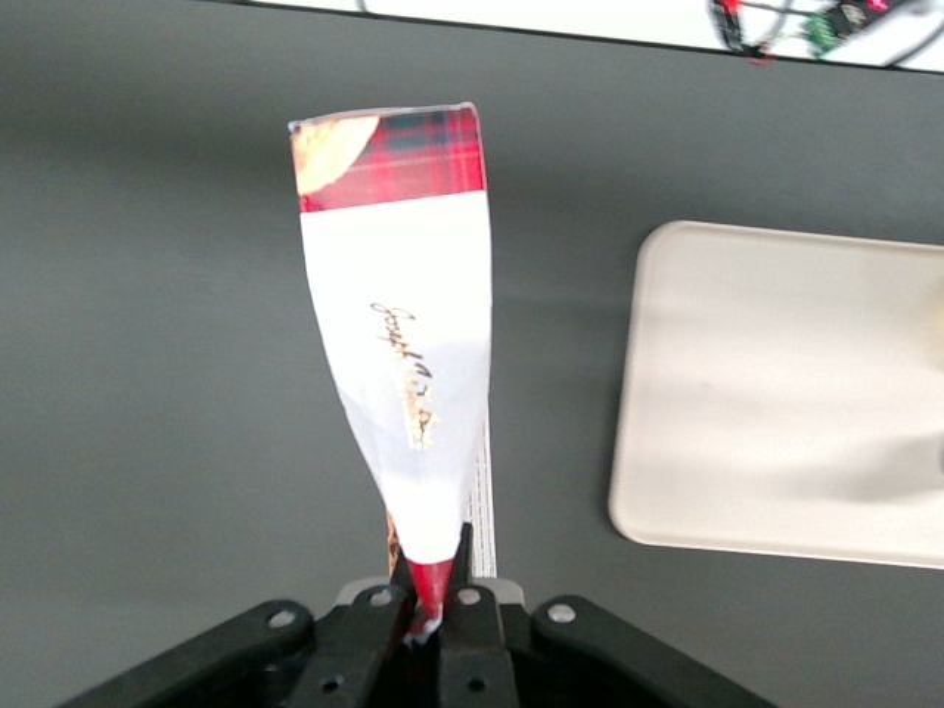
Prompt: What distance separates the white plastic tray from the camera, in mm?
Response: 474 mm

